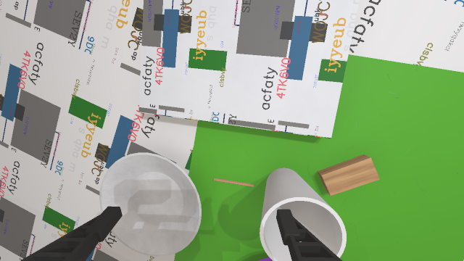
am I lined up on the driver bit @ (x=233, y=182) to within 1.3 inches No
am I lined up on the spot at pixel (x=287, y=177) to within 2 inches No
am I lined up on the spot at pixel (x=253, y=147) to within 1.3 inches No
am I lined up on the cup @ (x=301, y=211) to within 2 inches No
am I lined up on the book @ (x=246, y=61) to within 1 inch No
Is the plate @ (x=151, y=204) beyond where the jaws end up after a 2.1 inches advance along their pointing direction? Yes
